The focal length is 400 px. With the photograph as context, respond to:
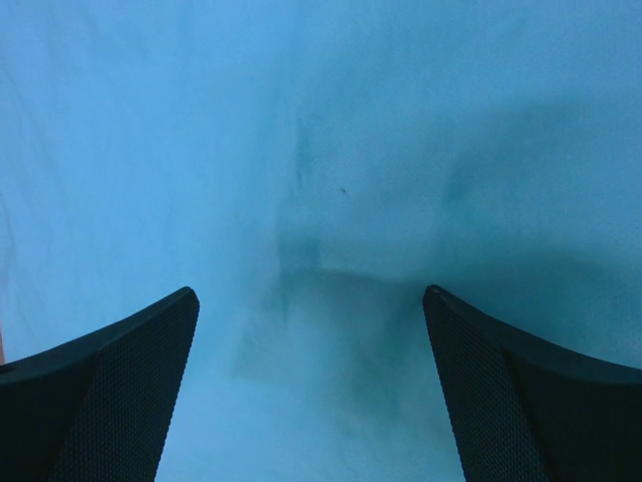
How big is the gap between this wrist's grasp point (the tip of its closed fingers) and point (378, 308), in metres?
0.034

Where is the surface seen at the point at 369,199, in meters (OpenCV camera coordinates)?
(0.019, -0.018, 0.160)

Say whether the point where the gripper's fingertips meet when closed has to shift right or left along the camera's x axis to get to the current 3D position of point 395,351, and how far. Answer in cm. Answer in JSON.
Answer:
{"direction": "right", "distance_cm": 3.6}

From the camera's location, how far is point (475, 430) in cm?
10.0

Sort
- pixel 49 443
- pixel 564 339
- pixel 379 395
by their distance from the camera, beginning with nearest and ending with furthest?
pixel 49 443, pixel 564 339, pixel 379 395

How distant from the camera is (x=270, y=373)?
7.79 inches

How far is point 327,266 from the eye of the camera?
6.86 inches

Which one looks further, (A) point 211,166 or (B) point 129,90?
(B) point 129,90

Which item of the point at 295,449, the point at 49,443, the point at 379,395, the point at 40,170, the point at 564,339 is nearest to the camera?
the point at 49,443

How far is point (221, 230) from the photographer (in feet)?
0.670

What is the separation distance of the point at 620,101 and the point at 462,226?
0.059 m

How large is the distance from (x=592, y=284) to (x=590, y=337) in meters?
0.018

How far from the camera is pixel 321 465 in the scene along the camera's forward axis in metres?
0.187

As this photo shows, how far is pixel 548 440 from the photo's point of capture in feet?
0.219

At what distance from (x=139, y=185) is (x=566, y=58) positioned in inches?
8.55

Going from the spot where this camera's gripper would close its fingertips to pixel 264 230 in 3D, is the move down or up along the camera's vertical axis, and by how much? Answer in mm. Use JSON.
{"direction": "up", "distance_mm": 26}

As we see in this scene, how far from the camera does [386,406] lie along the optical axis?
16.7 cm

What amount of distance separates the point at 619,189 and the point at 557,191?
0.054 ft

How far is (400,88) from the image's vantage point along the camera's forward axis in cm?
14.8

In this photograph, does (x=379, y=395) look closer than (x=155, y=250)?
Yes

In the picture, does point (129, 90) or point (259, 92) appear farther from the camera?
point (129, 90)

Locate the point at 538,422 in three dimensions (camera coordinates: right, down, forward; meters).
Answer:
(0.039, 0.032, 0.070)

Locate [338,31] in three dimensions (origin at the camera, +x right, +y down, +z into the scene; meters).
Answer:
(0.006, -0.085, 0.157)

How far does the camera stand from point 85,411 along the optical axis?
0.080 metres

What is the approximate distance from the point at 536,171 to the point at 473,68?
0.041 m

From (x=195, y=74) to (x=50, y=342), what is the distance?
10.24 inches

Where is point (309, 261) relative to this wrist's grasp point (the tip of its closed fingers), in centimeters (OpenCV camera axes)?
(0.0, -1.1, 3.0)
